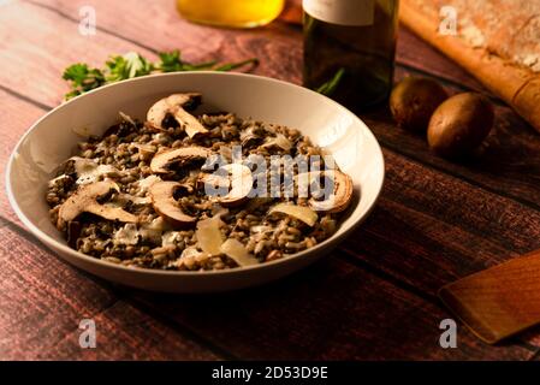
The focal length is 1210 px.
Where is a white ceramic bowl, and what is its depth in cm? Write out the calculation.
Pixel: (217, 98)
Endpoints: (7, 173), (379, 148)
Apparent size = √((379 - 7)² + (173 - 148)²) = 373 px
True size ≈ 23.5 cm
Distance = focal length · true size / apparent size = 1210 · 23.5 / 373 = 76.2 cm
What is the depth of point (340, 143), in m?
0.764
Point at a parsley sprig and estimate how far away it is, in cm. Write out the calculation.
Pixel: (135, 69)
Endpoints: (63, 76), (255, 59)
Apparent size = √((255 - 63)² + (76 - 59)²) = 193 px
True size ≈ 13.9 cm
Distance = focal length · true size / apparent size = 1210 · 13.9 / 193 = 87.1 cm
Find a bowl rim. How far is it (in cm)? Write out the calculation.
Pixel: (189, 273)
Endpoints: (9, 194), (384, 179)
Apparent size = √((384 - 9)² + (194 - 179)²) = 375 px
True size ≈ 20.1 cm
Distance = focal length · true size / apparent size = 1210 · 20.1 / 375 = 64.9 cm
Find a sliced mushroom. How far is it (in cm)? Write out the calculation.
Pixel: (92, 205)
Endpoints: (60, 206), (135, 215)
Apparent size = √((135 - 60)² + (215 - 206)²) = 76 px
True size ≈ 4.3 cm
Distance = focal length · true size / apparent size = 1210 · 4.3 / 76 = 68.5 cm
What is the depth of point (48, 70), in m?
0.920
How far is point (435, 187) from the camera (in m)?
0.783
